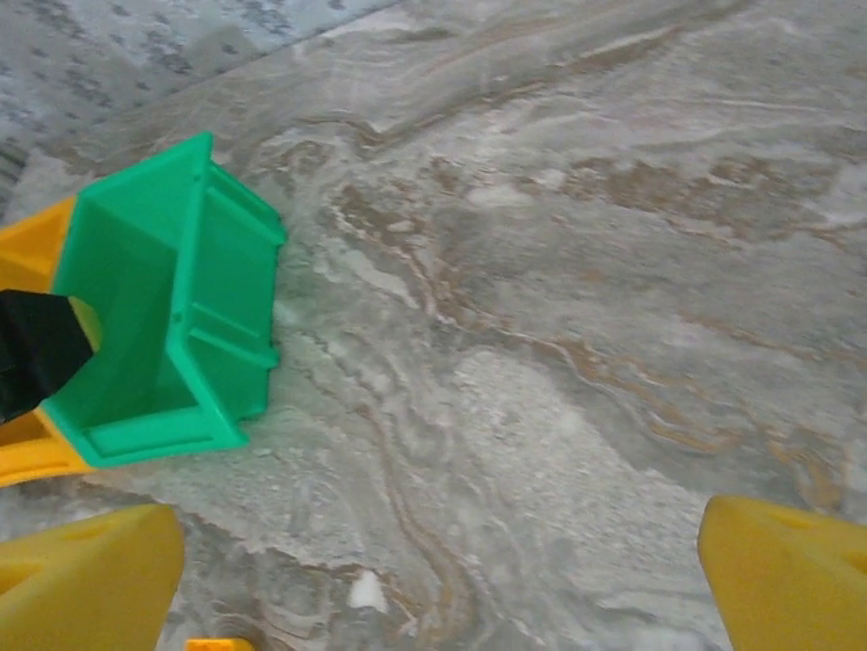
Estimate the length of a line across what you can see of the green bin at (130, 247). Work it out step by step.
Actual size ≈ 18.8 cm
Opposite edges: (154, 458), (178, 145)
Apparent size = √((178 − 154)² + (458 − 145)²) = 314 px
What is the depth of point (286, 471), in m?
0.301
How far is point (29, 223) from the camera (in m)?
0.387
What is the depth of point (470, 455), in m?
0.257
